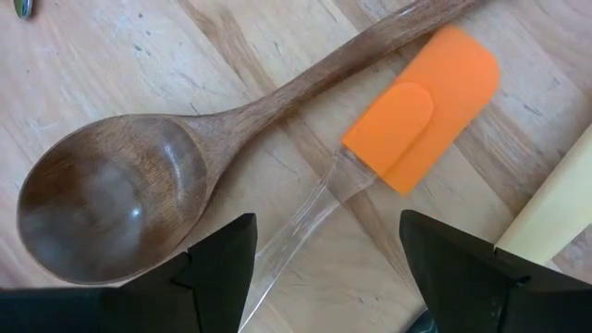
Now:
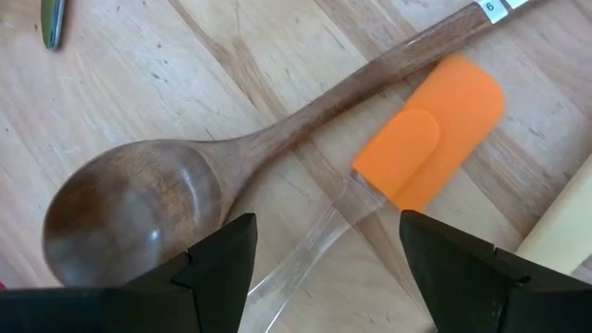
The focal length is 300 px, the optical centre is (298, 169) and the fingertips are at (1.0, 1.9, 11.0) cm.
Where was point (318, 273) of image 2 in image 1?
[307, 253]
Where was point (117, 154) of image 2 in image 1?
[97, 128]
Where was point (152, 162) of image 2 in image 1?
[134, 138]
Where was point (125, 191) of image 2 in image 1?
[106, 169]
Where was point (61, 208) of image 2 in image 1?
[37, 186]
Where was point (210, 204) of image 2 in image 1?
[195, 182]
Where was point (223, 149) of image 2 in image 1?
[208, 124]
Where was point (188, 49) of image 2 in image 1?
[172, 19]
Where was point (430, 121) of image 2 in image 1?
[423, 96]
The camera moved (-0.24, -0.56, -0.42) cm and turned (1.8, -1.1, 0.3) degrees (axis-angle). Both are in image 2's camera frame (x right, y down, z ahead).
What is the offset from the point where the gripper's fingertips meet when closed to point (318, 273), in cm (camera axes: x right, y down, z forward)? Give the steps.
Same point in image 1: (307, 253)
Lens distortion: small
Corrected for the turn = (307, 253) rotated by (-1.8, 1.1, -0.3) degrees = (313, 263)
Shift in y = 263 - 273 = -10 px
Pixels from centre = 263 - 169 = 94 px
Depth = (focal length * move down - pixels from centre * move ahead) / shift = (300 * (-0.56) - 94 * (-0.42)) / (-10) = (-168 - (-39.48)) / (-10) = -128.52 / (-10) = 12.9 cm
Right of the camera = (x - centre x) * depth / focal length = (318 - 298) * 12.9 / 300 = 0.9 cm
Down from the camera = (y - centre y) * depth / focal length = (273 - 169) * 12.9 / 300 = 4.5 cm
Offset = (right, down, depth) - fingertips = (0.9, 4.5, 12.9) - (1.0, 1.9, 11.0) = (-0.1, 2.6, 1.9) cm
Would closing now pinch that exact spot? no
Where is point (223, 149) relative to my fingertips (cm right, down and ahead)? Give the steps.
Same point in image 1: (208, 124)
Lens distortion: small
Corrected for the turn = (208, 124) rotated by (-1.8, 1.1, -0.3) degrees = (214, 134)
Shift in y = 134 - 149 = -15 px
Pixels from centre = 134 - 169 = -35 px
Depth = (focal length * move down - pixels from centre * move ahead) / shift = (300 * (-0.56) - (-35) * (-0.42)) / (-15) = (-168 - 14.7) / (-15) = -182.7 / (-15) = 12.2 cm
Right of the camera = (x - centre x) * depth / focal length = (223 - 298) * 12.2 / 300 = -3.0 cm
Down from the camera = (y - centre y) * depth / focal length = (149 - 169) * 12.2 / 300 = -0.8 cm
Offset = (right, down, depth) - fingertips = (-3.0, -0.8, 12.2) - (1.0, 1.9, 11.0) = (-4.0, -2.7, 1.2) cm
Would closing now pinch that exact spot? no
